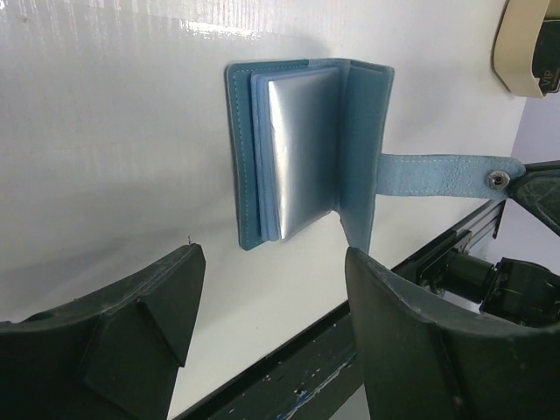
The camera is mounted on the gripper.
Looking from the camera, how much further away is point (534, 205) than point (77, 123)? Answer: I'd say 3.3 cm.
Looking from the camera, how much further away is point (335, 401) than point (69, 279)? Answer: I'd say 23.2 cm.
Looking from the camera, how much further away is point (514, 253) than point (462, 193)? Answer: I'd say 56.5 cm.
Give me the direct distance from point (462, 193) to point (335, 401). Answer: About 29.7 cm, straight-line.
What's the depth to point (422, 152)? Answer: Roughly 35.1 cm from the viewpoint.
